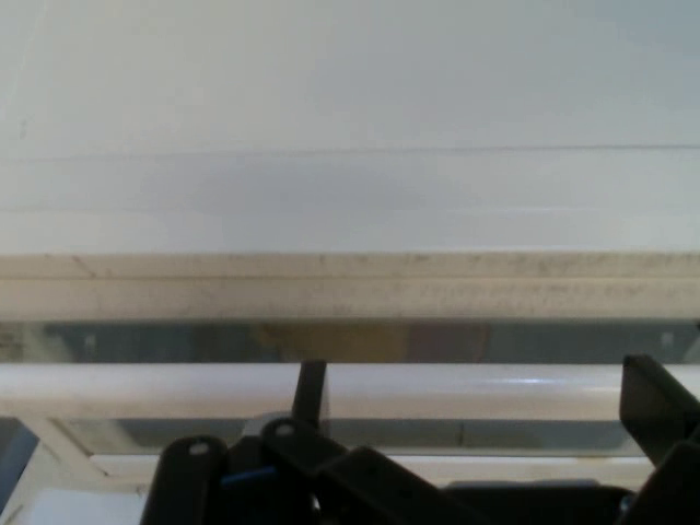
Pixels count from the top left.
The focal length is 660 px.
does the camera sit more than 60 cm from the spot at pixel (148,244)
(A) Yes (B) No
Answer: B
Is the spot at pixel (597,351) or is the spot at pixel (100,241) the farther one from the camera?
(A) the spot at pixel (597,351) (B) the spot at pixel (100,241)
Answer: A
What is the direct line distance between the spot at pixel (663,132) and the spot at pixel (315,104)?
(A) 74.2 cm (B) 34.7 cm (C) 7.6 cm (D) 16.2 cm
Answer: D
